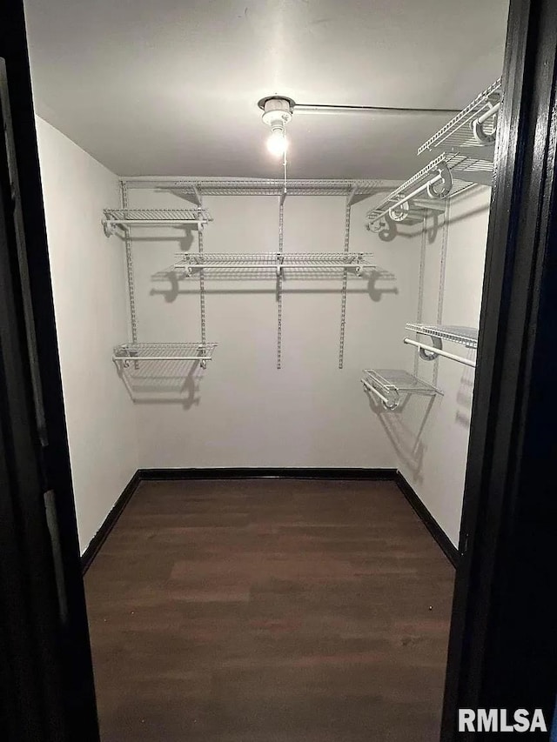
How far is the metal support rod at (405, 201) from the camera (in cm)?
207.0
